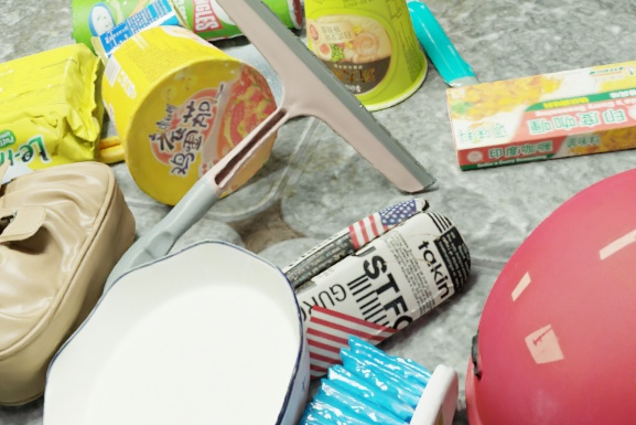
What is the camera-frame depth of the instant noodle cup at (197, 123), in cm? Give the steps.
Opposite edges: (137, 185), (259, 71)
Physical span across the view ≈ 14.4 cm
Apparent span = √((259 − 137)² + (185 − 71)²) = 167 px
Focal length ≈ 1010 px
Distance = focal length × physical span / apparent span = 1010 × 14.4 / 167 = 87.1 cm
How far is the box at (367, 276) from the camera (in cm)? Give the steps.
Opposite edges: (303, 322), (459, 232)
Physical span across the view ≈ 13.1 cm
Apparent span = √((459 − 303)² + (322 − 232)²) = 180 px
Distance = focal length × physical span / apparent span = 1010 × 13.1 / 180 = 73.5 cm
